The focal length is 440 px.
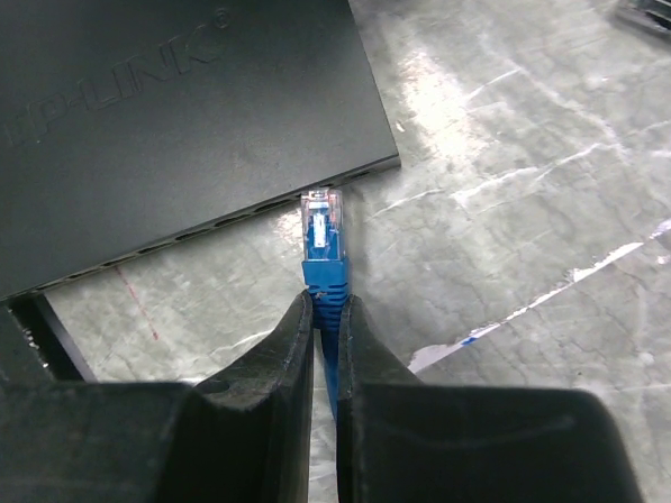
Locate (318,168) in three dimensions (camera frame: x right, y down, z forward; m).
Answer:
(-0.005, -0.023, 0.126)

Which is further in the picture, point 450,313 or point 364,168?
point 450,313

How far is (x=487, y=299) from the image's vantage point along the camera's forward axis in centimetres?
14.4

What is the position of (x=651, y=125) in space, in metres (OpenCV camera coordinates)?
(0.096, -0.039, 0.131)

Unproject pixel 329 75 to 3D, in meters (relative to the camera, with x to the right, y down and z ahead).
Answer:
(-0.002, -0.049, 0.123)

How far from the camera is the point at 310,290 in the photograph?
0.14 meters

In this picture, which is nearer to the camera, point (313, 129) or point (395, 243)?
point (313, 129)

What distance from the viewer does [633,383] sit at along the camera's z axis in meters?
0.14

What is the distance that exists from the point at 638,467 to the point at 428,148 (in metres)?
0.12

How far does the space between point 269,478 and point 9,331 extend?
6.54 inches

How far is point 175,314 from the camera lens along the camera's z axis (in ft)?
0.54

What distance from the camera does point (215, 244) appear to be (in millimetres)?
159

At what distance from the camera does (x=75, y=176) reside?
5.53 inches

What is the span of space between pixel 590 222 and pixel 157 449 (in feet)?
0.47

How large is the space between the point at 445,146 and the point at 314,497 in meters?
0.11

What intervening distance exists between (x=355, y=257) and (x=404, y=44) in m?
0.07

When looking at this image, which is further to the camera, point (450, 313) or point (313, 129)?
point (450, 313)

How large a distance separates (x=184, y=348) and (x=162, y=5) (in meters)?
0.11

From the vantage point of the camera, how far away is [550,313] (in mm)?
141

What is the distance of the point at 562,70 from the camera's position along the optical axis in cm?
13.4

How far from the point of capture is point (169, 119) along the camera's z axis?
0.13 metres
